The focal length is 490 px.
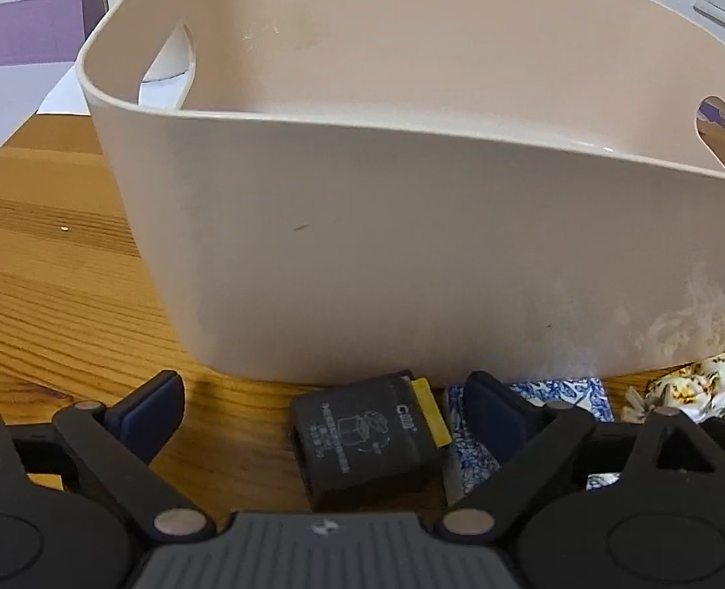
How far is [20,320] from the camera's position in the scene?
7.02 inches

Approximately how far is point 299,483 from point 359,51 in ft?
0.748

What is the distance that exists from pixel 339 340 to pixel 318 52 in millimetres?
190

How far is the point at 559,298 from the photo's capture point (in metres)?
0.126

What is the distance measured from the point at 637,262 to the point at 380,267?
6.9 cm

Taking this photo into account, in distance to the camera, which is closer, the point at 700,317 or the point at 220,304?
the point at 220,304

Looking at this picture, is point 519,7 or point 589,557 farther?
point 519,7

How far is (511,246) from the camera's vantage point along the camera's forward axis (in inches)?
4.22

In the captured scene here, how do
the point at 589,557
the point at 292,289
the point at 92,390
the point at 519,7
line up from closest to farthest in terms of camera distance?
1. the point at 589,557
2. the point at 292,289
3. the point at 92,390
4. the point at 519,7

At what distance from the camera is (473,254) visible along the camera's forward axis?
0.109 meters

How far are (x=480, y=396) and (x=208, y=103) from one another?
0.190 m

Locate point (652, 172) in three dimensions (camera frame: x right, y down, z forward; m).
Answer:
(0.062, -0.024, 0.089)

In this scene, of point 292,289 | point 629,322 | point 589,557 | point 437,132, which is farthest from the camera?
point 629,322

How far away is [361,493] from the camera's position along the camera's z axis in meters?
0.138

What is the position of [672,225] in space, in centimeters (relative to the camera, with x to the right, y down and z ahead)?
(7.7, -1.5, 10.4)

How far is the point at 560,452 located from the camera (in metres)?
0.082

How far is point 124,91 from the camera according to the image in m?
0.123

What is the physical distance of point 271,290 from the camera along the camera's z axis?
0.121 meters

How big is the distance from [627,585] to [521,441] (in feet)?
0.215

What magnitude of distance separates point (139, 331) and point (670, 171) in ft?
0.619

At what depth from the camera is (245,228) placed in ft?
0.334

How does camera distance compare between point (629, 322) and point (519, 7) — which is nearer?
point (629, 322)

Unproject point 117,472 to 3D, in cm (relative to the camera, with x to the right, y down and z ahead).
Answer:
(-4.0, 3.0, 7.0)
